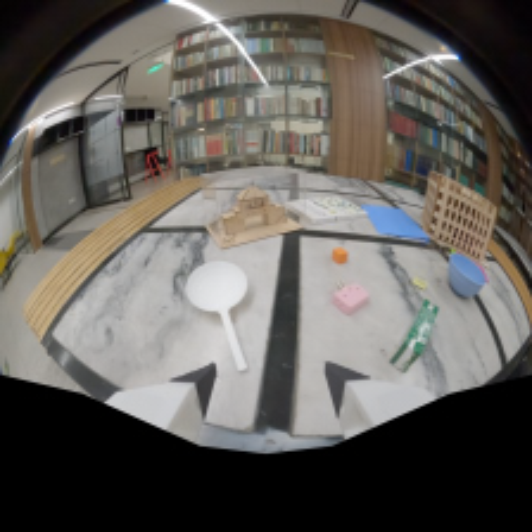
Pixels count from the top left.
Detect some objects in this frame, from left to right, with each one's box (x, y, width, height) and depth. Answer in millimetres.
- white ladle: [185, 261, 62, 109], 398 mm
- wooden building model: [207, 185, 95, 62], 646 mm
- white book: [245, 131, 16, 23], 2042 mm
- white book: [285, 197, 83, 26], 753 mm
- pink block: [332, 285, 36, 29], 360 mm
- orange cube: [332, 247, 17, 17], 483 mm
- blue folder: [361, 204, 69, 38], 718 mm
- green package: [390, 299, 49, 74], 257 mm

